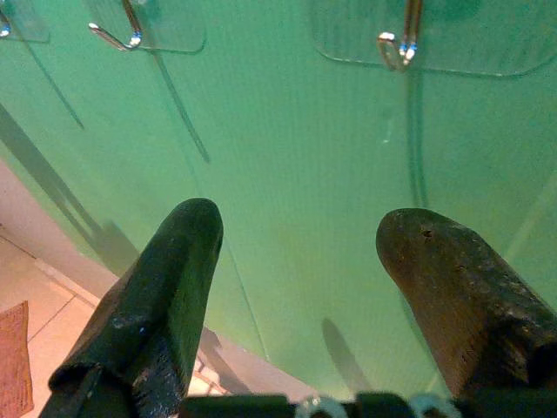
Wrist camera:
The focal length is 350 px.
Compute the norm of the vector from the spot at (134, 91) to the spot at (271, 164). Answer in centimeters. Answer in a sentence.
Answer: From the spot at (134, 91) to the spot at (271, 164) it is 8.6 centimeters.
which is nearer, the spot at (270, 201) or the spot at (15, 401)
Answer in a sentence.
Answer: Comparing how far the spot at (270, 201) and the spot at (15, 401) are from the camera, the nearer is the spot at (270, 201).
i need the depth for the spot at (277, 301)
Answer in centimeters. Answer in a sentence.
Answer: In this image, the depth of the spot at (277, 301) is roughly 27.0 centimeters.
